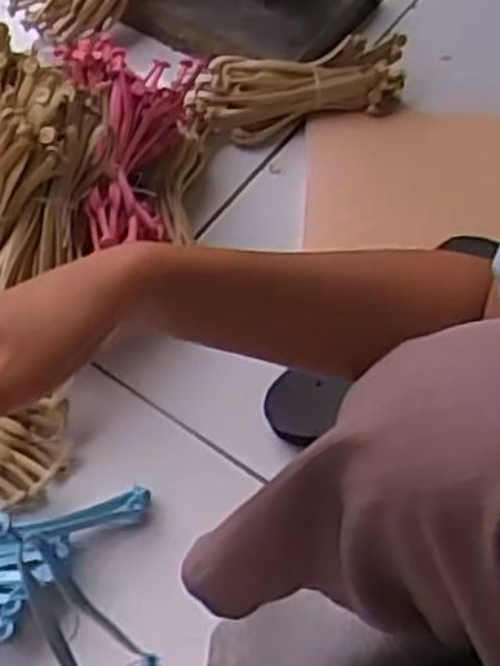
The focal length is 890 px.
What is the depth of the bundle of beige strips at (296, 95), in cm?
91.9
